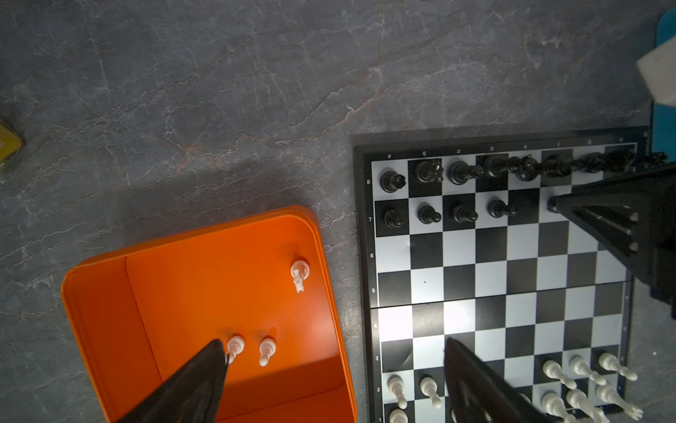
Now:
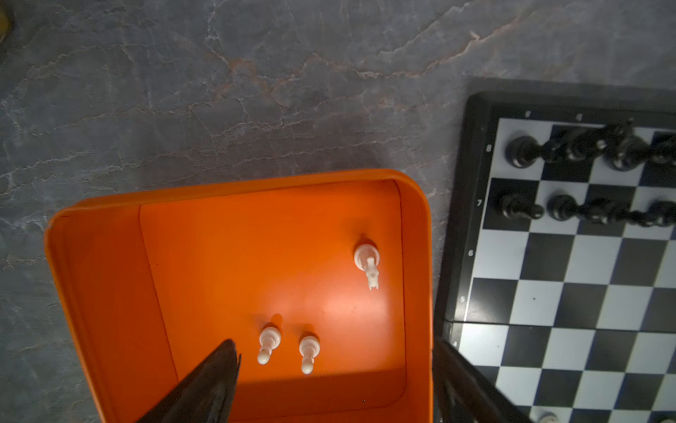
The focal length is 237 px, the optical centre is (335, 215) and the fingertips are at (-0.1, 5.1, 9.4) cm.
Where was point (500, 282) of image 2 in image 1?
[397, 273]
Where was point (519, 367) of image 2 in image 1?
[427, 336]
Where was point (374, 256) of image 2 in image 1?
[301, 268]
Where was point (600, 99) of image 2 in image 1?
[440, 138]
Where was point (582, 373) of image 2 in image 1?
[475, 333]
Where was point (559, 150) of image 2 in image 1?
[414, 177]
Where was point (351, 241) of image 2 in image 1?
[288, 260]
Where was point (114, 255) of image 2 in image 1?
[109, 296]
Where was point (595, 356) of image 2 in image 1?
[480, 318]
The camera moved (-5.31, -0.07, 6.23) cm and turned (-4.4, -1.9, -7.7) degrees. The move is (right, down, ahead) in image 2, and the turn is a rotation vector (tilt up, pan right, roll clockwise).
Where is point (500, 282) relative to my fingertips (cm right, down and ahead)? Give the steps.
Same point in image 1: (397, 273)
Lens distortion: small
With the camera's turn undone = (397, 273) rotated by (4.4, 1.9, 7.7) degrees = (397, 263)
Shift in x = 397 - 500 = -103 px
Pixels from centre = 397 - 335 = 62 px
Depth = (focal length * move right - pixels from centre * move ahead) / shift = (237 * (-5.31) - 62 * 6.23) / (-103) = (-1258.47 - 386.26) / (-103) = -1644.73 / (-103) = 16.0 cm
Right of the camera ≈ 11.1 cm
Down from the camera ≈ 4.2 cm
From the fingertips = (right, down, depth) - fingertips = (11.1, 4.2, 16.0) - (-0.1, 5.1, 9.4) = (11.2, -0.9, 6.6) cm
Between the fingers? no
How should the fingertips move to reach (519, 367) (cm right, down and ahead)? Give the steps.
Same point in image 1: (427, 336)
Lens distortion: small
With the camera's turn undone = (427, 336) rotated by (4.4, 1.9, 7.7) degrees = (417, 327)
Shift in x = 417 - 519 = -102 px
Pixels from centre = 417 - 335 = 82 px
Depth = (focal length * move right - pixels from centre * move ahead) / shift = (237 * (-5.31) - 82 * 6.23) / (-102) = (-1258.47 - 510.86) / (-102) = -1769.33 / (-102) = 17.3 cm
Right of the camera ≈ 13.5 cm
Down from the camera ≈ 10.3 cm
From the fingertips = (right, down, depth) - fingertips = (13.5, 10.3, 17.3) - (-0.1, 5.1, 9.4) = (13.6, 5.2, 7.9) cm
Between the fingers? no
